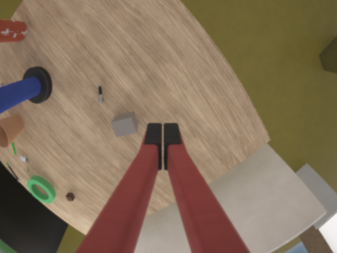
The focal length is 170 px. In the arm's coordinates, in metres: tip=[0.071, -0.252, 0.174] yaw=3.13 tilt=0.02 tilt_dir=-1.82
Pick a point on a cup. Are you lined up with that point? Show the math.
Cup: at (10, 129)
Spot straight below the gripper: (162, 76)
Error right in the picture ≈ -0.383 m
Error up in the picture ≈ -0.098 m
Picture right, in the arm's axes = (cos(yaw), sin(yaw)) = (cos(3.13), sin(3.13)) = (-1.000, 0.012)
Picture up, in the arm's axes = (-sin(yaw), cos(yaw)) = (-0.012, -1.000)
Move = error right × picture right + error up × picture up = -0.383 × (-1.000, 0.012) + (-0.098) × (-0.012, -1.000) = (0.384, 0.093) m
Goal = tip + move = (0.071, -0.252) + (0.384, 0.093) = (0.455, -0.159) m
Distance to move = √(0.384² + 0.093²) = 0.395 m
Lined up (within 0.02 m)? 0.395 ≥ 0.02, so no
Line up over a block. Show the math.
Block: at (125, 124)
Spot straight below the gripper: (162, 76)
Error right in the picture ≈ -0.074 m
Error up in the picture ≈ -0.090 m
Picture right, in the arm's axes = (cos(yaw), sin(yaw)) = (cos(3.13), sin(3.13)) = (-1.000, 0.012)
Picture up, in the arm's axes = (-sin(yaw), cos(yaw)) = (-0.012, -1.000)
Move = error right × picture right + error up × picture up = -0.074 × (-1.000, 0.012) + (-0.090) × (-0.012, -1.000) = (0.075, 0.089) m
Goal = tip + move = (0.071, -0.252) + (0.075, 0.089) = (0.146, -0.163) m
Distance to move = √(0.075² + 0.089²) = 0.116 m
Lined up already (within 0.02 m)? 0.116 ≥ 0.02, so no
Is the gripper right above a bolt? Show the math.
Bolt: at (100, 95)
Spot straight below the gripper: (162, 76)
Error right in the picture ≈ -0.130 m
Error up in the picture ≈ -0.035 m
Picture right, in the arm's axes = (cos(yaw), sin(yaw)) = (cos(3.13), sin(3.13)) = (-1.000, 0.012)
Picture up, in the arm's axes = (-sin(yaw), cos(yaw)) = (-0.012, -1.000)
Move = error right × picture right + error up × picture up = -0.130 × (-1.000, 0.012) + (-0.035) × (-0.012, -1.000) = (0.130, 0.033) m
Goal = tip + move = (0.071, -0.252) + (0.130, 0.033) = (0.201, -0.219) m
Distance to move = √(0.130² + 0.033²) = 0.134 m
Lined up (within 0.02 m)? 0.134 ≥ 0.02, so no
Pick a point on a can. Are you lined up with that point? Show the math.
Can: at (0, 31)
Spot straight below the gripper: (162, 76)
Error right in the picture ≈ -0.326 m
Error up in the picture ≈ 0.132 m
Picture right, in the arm's axes = (cos(yaw), sin(yaw)) = (cos(3.13), sin(3.13)) = (-1.000, 0.012)
Picture up, in the arm's axes = (-sin(yaw), cos(yaw)) = (-0.012, -1.000)
Move = error right × picture right + error up × picture up = -0.326 × (-1.000, 0.012) + 0.132 × (-0.012, -1.000) = (0.324, -0.136) m
Goal = tip + move = (0.071, -0.252) + (0.324, -0.136) = (0.395, -0.388) m
Distance to move = √(0.324² + (-0.136)²) = 0.351 m
Lined up (within 0.02 m)? 0.351 ≥ 0.02, so no
